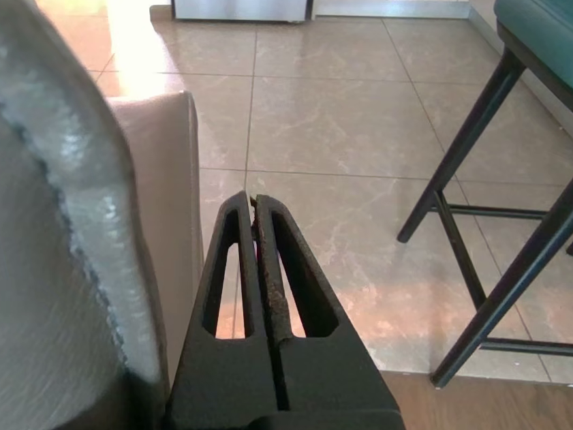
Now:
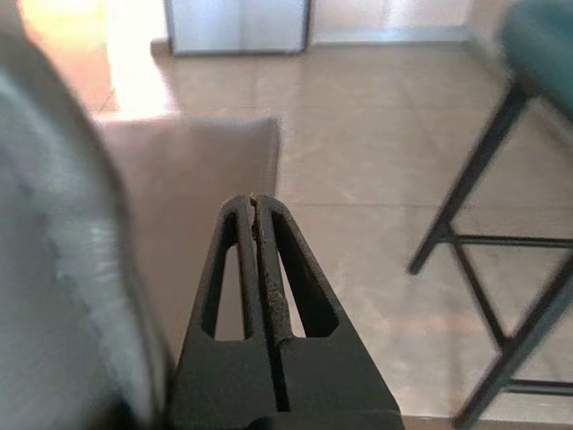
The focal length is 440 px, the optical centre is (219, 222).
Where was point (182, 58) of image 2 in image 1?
[183, 25]
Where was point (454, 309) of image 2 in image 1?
[439, 276]
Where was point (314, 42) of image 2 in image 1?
[317, 13]
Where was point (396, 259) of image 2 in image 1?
[387, 228]
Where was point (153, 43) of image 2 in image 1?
[153, 9]
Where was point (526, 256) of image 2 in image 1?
[511, 228]
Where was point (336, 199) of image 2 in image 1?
[331, 169]
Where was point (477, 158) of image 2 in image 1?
[468, 128]
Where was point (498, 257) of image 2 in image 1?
[483, 227]
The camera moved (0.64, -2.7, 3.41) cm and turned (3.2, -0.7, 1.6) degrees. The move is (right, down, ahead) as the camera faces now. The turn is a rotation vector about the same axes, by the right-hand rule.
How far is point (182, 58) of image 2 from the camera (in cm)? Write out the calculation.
In image 1: (183, 25)
Lens distortion: small
Corrected for the turn = (183, 25) rotated by (-3.2, 0.7, -1.6) degrees = (184, 55)
Parallax in y = 55 - 58 = -3 px, too small to triangulate
Depth by eye ≈ 212.0 cm
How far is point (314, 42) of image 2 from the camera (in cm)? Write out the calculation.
In image 1: (317, 13)
Lens distortion: small
Corrected for the turn = (317, 13) rotated by (-3.2, 0.7, -1.6) degrees = (315, 39)
Parallax in y = 39 - 42 = -3 px, too small to triangulate
Depth by eye ≈ 215.8 cm
